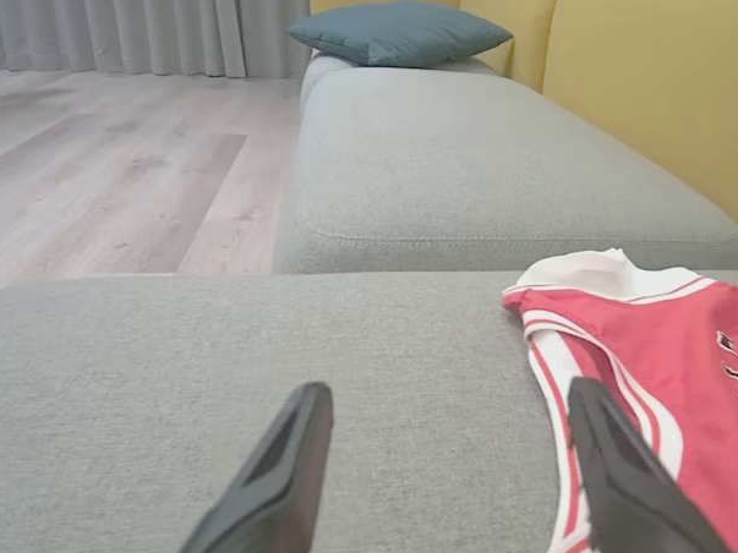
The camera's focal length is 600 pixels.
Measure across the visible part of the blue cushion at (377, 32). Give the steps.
Physical size ≈ 64.5 cm
Opposite edges: (289, 29), (510, 38)
Size in pixels = √((510 - 289)² + (38 - 29)²) = 221 px
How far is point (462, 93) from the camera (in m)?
1.202
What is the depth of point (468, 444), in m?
0.277
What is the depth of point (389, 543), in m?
0.230
